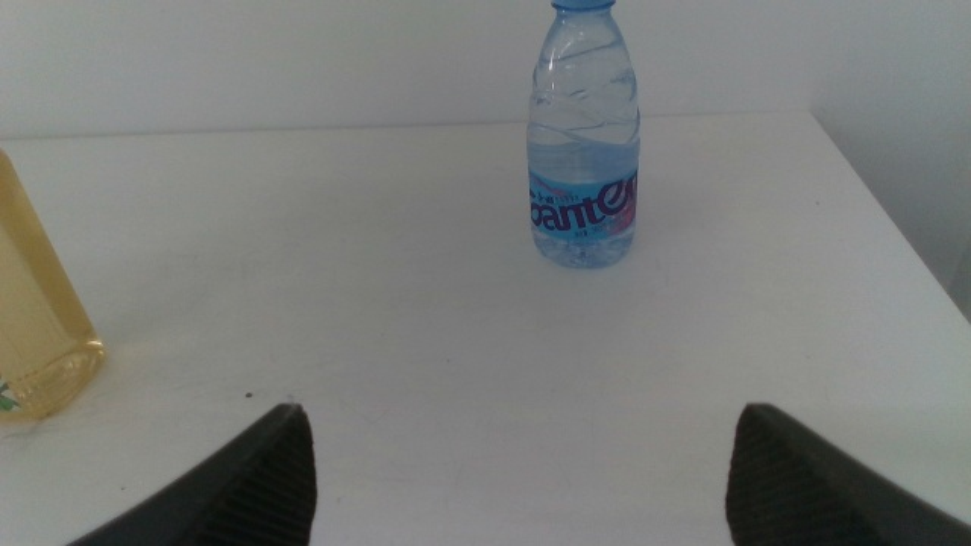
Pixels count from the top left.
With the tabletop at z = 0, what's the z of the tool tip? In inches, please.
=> 5.8
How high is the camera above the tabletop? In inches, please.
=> 9.5
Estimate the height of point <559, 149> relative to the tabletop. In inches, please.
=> 3.2
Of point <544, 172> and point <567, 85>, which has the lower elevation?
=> point <544, 172>
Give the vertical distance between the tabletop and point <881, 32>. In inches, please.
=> 2.6
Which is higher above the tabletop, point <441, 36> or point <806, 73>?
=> point <441, 36>
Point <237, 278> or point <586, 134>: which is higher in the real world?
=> point <586, 134>
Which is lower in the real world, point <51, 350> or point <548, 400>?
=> point <548, 400>
